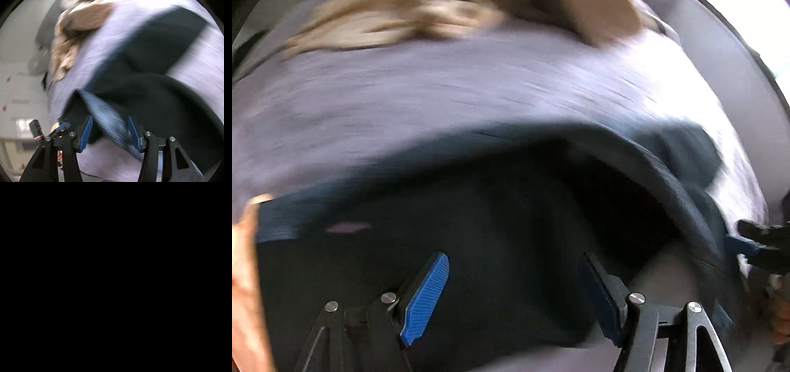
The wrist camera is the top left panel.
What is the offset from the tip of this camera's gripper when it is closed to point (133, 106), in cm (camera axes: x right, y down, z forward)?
(4.6, -1.5, 3.4)

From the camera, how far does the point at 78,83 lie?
1.184ft

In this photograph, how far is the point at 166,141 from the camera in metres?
0.06

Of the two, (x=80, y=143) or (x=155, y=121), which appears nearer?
(x=80, y=143)

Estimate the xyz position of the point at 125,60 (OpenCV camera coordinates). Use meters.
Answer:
(0.037, -0.083, 0.195)

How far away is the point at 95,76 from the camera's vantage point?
0.27 m

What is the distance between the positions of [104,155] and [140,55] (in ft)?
1.04

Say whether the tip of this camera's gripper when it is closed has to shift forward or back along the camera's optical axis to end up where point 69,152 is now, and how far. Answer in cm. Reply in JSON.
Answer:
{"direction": "back", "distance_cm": 7.7}

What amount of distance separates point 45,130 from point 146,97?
191.0 cm

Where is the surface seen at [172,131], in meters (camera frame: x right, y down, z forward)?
(0.106, 0.061, 0.108)

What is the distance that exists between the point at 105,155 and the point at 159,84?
10.57 inches

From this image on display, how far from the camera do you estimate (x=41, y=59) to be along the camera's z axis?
56.58 inches

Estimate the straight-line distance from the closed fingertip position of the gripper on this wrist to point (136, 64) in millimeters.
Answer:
124

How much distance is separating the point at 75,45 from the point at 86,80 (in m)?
0.27

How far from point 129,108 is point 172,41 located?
0.562ft

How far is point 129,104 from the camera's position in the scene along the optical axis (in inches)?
6.66

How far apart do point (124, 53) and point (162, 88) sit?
12.5 cm

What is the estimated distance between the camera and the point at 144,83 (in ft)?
0.49

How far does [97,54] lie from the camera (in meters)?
0.28

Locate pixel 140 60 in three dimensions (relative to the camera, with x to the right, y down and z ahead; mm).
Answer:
(65, -74, 163)

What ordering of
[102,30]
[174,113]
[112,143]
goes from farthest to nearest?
[102,30], [112,143], [174,113]

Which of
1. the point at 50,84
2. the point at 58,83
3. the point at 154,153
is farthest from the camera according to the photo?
the point at 50,84

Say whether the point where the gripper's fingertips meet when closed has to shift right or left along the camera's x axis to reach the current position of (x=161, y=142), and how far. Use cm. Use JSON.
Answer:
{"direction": "right", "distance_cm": 4.8}

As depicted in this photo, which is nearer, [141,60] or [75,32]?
[141,60]

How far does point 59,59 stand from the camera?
1.901 feet

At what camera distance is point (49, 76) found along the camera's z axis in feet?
3.01

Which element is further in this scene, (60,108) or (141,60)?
(60,108)
